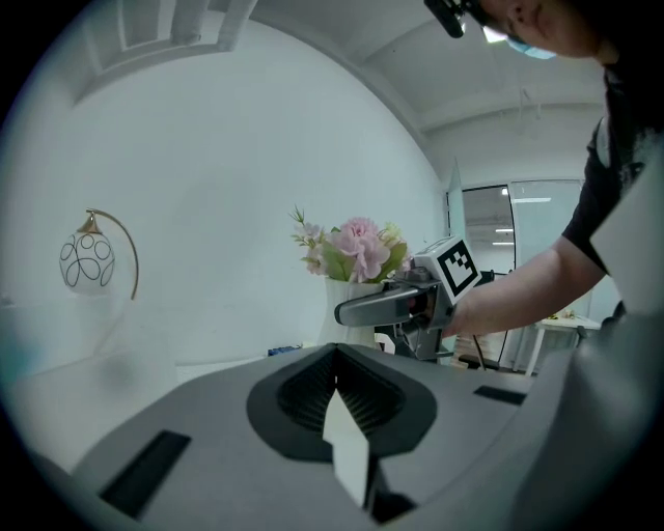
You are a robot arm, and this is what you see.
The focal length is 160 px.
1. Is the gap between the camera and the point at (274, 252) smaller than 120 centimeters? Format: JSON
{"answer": true}
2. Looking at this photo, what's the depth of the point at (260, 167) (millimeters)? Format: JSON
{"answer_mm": 441}
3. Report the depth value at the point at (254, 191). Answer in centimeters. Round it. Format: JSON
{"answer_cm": 44}
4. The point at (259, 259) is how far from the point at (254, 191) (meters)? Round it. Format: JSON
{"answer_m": 0.22}
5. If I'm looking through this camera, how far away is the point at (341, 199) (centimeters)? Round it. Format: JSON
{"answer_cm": 67}
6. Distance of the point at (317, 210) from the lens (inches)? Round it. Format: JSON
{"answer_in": 23}
